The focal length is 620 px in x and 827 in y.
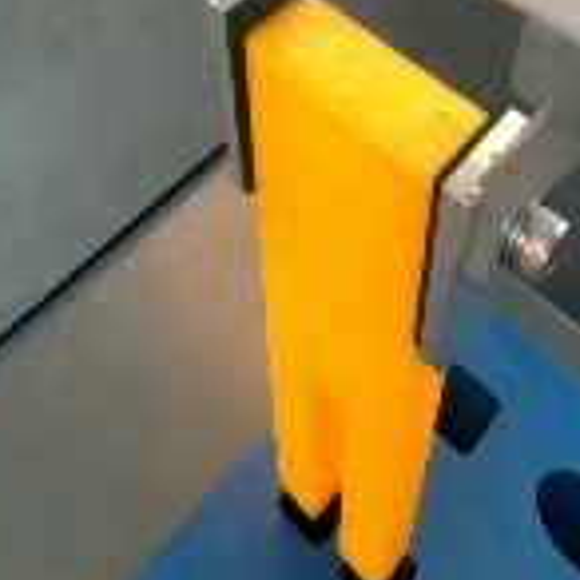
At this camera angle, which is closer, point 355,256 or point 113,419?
point 355,256

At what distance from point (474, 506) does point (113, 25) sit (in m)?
0.307

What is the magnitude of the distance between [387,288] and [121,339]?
24.6 centimetres

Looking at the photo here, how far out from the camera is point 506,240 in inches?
4.18

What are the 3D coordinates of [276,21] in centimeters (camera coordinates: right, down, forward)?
(-0.3, -4.2, 13.4)

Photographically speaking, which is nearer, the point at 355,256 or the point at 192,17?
the point at 355,256

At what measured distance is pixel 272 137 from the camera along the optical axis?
0.139m

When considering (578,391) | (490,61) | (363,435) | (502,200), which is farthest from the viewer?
(490,61)

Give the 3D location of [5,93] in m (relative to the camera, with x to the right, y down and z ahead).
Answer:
(-0.161, -0.083, 0.367)

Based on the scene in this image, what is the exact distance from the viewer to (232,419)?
1.053 feet

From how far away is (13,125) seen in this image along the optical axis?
1.203 ft

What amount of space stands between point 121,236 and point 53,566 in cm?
16.0

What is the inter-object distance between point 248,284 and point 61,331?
10.7 cm

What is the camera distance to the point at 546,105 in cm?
9.5

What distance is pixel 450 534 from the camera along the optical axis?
0.764ft

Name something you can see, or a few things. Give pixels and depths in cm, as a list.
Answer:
- yellow block (351, 295): 14.4 cm

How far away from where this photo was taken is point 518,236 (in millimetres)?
105

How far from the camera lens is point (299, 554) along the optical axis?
0.761 ft
